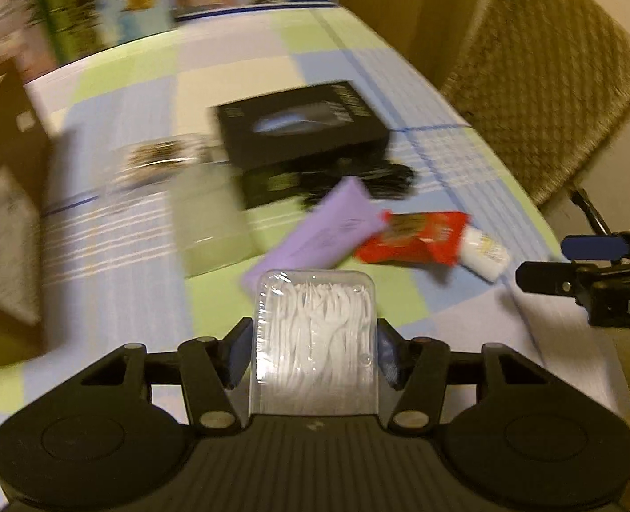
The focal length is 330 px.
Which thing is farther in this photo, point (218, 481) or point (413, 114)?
point (413, 114)

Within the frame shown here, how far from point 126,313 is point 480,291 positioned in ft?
0.808

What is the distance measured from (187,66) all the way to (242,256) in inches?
10.97

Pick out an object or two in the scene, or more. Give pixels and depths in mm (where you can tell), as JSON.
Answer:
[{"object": "purple tube", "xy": [323, 233], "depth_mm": 206}, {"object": "red packet", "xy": [416, 235], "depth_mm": 194}, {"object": "clear plastic cup", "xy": [212, 224]}, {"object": "white pill bottle", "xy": [485, 254], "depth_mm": 206}, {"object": "black cable", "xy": [368, 177]}, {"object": "black box", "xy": [301, 127], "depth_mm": 226}]

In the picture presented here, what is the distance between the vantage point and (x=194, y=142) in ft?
0.786

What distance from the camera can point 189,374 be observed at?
8.0cm

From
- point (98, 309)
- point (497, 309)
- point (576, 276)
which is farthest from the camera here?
point (497, 309)

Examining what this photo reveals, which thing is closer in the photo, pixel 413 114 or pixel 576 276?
pixel 576 276

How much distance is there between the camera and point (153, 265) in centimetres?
21.1

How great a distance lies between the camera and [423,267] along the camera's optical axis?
0.225 meters

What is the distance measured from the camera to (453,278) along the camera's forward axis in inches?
8.76

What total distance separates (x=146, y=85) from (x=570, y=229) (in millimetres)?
892

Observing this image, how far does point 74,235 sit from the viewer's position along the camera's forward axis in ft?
0.710

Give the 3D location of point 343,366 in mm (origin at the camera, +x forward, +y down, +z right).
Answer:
(124, 43, 11)

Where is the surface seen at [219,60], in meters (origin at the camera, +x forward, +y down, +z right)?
(0.344, -0.239, -0.118)

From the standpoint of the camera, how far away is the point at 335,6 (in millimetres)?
461

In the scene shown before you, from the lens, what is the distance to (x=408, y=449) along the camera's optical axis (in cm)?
5.4

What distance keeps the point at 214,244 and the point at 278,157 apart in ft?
0.243
